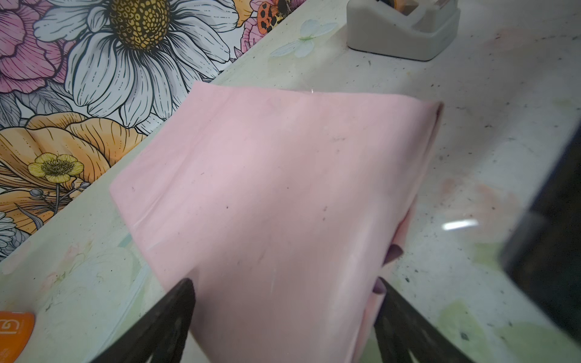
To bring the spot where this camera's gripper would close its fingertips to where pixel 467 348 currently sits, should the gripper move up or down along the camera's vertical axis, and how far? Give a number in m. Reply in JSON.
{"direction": "down", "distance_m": 0.035}

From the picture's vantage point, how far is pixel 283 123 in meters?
0.136

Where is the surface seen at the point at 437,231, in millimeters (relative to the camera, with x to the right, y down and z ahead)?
(105, 36, 139)

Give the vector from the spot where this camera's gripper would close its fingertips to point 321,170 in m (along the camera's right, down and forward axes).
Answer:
(0.020, -0.053, 0.009)

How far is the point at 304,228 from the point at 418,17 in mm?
256

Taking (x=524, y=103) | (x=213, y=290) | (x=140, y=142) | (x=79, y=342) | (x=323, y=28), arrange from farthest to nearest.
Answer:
(x=140, y=142), (x=323, y=28), (x=79, y=342), (x=524, y=103), (x=213, y=290)

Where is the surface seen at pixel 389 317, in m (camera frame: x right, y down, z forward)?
(0.042, 0.053, 0.080)

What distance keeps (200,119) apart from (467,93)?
255mm

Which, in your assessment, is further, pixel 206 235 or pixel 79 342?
pixel 79 342

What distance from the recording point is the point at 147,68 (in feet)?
1.204

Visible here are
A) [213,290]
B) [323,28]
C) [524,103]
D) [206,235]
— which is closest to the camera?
[213,290]

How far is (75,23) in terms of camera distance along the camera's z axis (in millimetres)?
295

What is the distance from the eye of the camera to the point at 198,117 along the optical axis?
0.220 m

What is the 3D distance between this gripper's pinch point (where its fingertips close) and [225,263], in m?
0.030

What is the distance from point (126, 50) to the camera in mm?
339

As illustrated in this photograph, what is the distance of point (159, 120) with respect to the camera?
419 mm

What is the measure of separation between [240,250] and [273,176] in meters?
0.041

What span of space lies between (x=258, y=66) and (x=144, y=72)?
207 millimetres

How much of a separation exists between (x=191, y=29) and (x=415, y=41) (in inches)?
14.56

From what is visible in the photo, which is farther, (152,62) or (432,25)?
(152,62)

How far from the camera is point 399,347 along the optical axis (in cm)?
7.9

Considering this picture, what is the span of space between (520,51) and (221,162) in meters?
0.281

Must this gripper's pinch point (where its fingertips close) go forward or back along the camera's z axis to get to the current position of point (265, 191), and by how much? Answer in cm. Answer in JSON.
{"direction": "forward", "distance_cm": 1.9}

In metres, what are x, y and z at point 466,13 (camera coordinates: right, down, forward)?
(0.213, -0.175, 0.236)

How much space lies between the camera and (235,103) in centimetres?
20.6

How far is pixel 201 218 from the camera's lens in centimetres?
12.5
